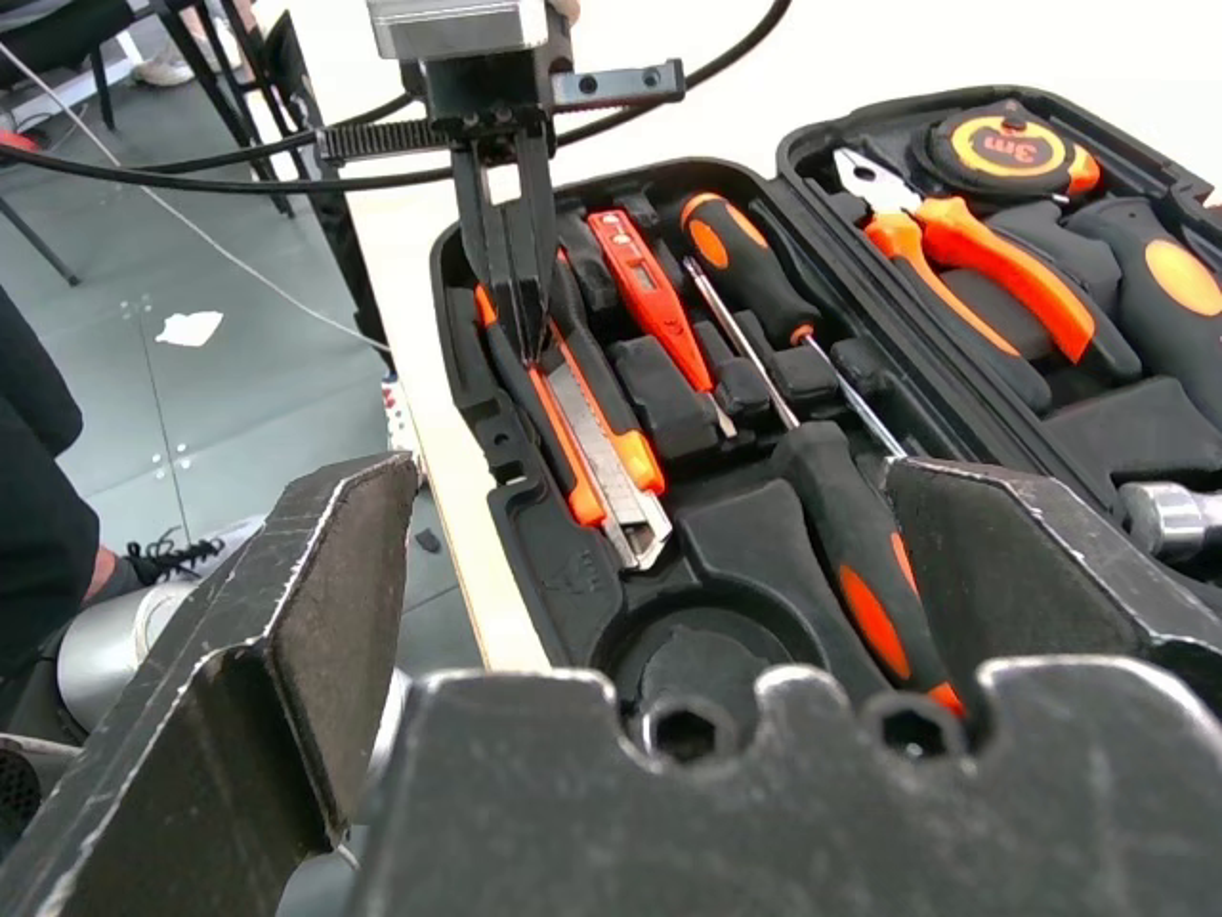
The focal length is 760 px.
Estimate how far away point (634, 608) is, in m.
0.206
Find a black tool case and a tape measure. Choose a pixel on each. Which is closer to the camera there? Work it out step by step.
Black tool case: at (736, 600), depth ≈ 20.3 cm
Tape measure: at (995, 151), depth ≈ 30.6 cm
Depths: 20.3 < 30.6
Closer: black tool case
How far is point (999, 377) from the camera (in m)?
0.235
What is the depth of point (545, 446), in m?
0.241
